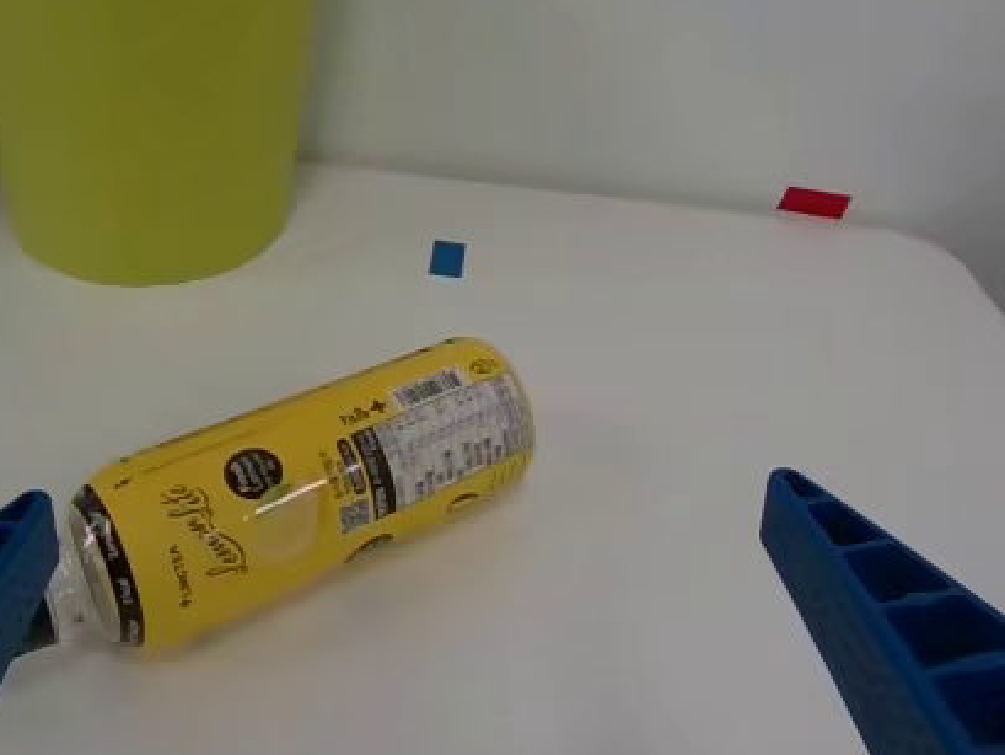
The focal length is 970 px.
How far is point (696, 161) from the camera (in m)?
0.635
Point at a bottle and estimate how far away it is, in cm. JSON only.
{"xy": [200, 532], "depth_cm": 30.4}
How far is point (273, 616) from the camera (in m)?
0.341
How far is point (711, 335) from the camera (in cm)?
51.8
